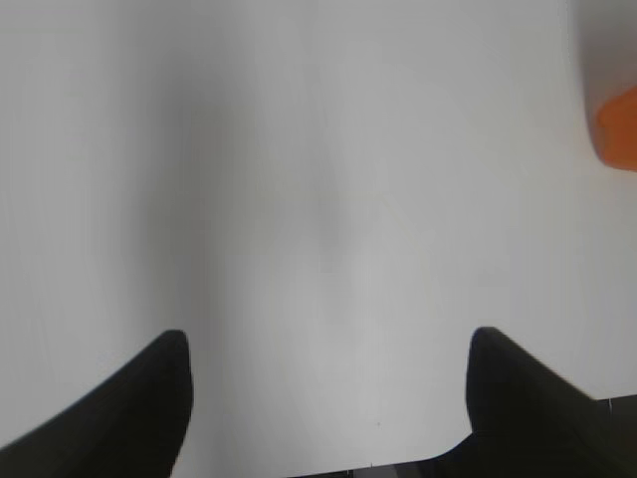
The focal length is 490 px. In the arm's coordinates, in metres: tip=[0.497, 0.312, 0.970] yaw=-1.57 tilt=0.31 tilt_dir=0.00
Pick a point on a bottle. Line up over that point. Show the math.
Bottle: at (617, 130)
Spot straight below the gripper: (323, 259)
Error right in the picture: about 0.178 m
Error up in the picture: about 0.084 m
Picture right, in the arm's axes = (cos(yaw), sin(yaw)) = (cos(-1.57), sin(-1.57)) = (0.001, -1.000)
Picture up, in the arm's axes = (-sin(yaw), cos(yaw)) = (1.000, 0.001)
Move = error right * picture right + error up * picture up = 0.178 * (0.001, -1.000) + 0.084 * (1.000, 0.001) = (0.084, -0.178) m
New position = tip + move = (0.497, 0.312) + (0.084, -0.178) = (0.581, 0.134) m
Length of the move = sqrt(0.084^2 + (-0.178)^2) = 0.197 m
Lined up before moving (within 0.02 m)? 0.197 >= 0.02, so no
